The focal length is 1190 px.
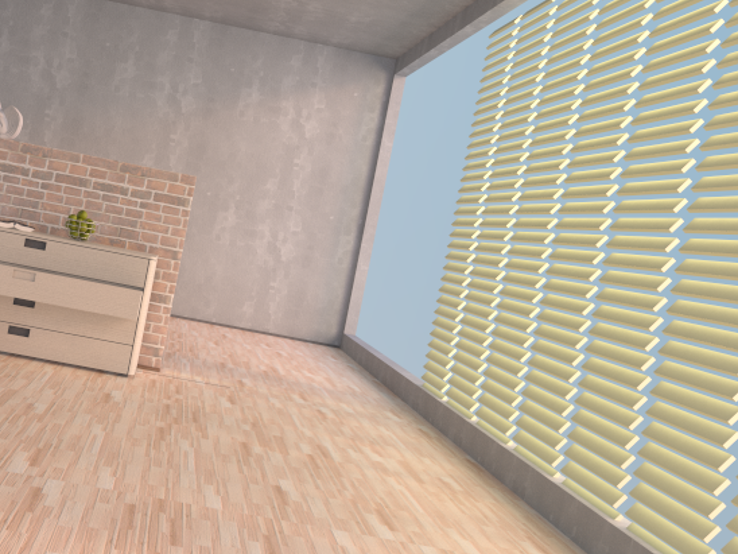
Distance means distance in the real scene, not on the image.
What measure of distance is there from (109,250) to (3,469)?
8.00 ft

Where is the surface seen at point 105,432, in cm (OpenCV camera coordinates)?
(-97, 57, 433)

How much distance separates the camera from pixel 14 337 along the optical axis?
5.70 metres

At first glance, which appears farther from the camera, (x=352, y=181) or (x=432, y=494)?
(x=352, y=181)

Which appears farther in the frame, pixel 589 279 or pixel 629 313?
pixel 589 279

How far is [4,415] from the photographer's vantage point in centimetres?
422

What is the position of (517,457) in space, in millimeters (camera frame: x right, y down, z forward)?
(594, 727, 4903)

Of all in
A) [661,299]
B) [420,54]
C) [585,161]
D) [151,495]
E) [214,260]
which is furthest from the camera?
[214,260]

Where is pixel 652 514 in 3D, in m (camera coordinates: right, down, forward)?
(0.85, 0.71, 3.71)

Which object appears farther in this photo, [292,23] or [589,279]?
[292,23]

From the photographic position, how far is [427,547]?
3604mm

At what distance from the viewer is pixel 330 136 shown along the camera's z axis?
10.0 meters

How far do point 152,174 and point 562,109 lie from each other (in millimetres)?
2188

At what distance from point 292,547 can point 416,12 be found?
5416 mm

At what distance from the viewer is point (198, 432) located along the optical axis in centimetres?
473

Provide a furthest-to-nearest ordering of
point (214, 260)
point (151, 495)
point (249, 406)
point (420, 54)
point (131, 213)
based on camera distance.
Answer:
point (214, 260) → point (420, 54) → point (131, 213) → point (249, 406) → point (151, 495)

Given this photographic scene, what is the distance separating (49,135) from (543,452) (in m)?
6.22

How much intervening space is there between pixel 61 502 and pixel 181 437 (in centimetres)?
133

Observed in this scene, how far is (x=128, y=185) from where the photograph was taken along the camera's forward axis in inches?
244

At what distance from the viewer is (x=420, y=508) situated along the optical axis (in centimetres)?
416

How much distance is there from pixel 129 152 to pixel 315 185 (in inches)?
62.0

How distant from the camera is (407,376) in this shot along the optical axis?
7346 mm

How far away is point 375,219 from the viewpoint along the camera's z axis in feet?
32.9
